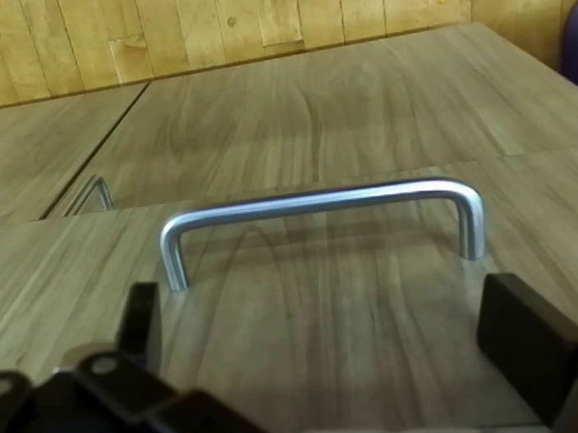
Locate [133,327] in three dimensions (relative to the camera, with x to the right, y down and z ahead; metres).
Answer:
(-0.034, 0.025, 0.128)

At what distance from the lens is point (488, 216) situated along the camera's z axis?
23.1 cm

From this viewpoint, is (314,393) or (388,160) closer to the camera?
(314,393)

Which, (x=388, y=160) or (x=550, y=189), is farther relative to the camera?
(x=388, y=160)

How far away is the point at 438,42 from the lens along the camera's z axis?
29.08 inches

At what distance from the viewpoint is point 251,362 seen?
17.5 cm

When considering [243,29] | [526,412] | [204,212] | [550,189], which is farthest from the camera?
[243,29]

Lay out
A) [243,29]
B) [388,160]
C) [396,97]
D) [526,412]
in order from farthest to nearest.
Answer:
1. [243,29]
2. [396,97]
3. [388,160]
4. [526,412]

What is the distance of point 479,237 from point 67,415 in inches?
5.78

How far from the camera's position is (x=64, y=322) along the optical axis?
8.16 inches

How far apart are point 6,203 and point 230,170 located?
20.4 cm

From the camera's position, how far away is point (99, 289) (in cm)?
22.5

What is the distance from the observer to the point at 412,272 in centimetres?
20.6

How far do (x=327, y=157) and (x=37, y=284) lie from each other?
0.283 m

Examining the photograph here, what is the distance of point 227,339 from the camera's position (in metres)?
0.186

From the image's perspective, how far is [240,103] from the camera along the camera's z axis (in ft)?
2.141

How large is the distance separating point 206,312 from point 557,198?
5.42 inches

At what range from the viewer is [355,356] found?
172 mm

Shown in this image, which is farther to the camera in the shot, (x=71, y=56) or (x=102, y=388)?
(x=71, y=56)

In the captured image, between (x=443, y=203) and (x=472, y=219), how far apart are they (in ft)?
0.145

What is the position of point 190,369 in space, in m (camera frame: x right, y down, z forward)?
(-0.029, 0.046, 0.175)

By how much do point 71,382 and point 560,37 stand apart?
2.996 feet

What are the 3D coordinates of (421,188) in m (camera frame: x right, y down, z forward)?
(0.042, -0.009, 0.199)
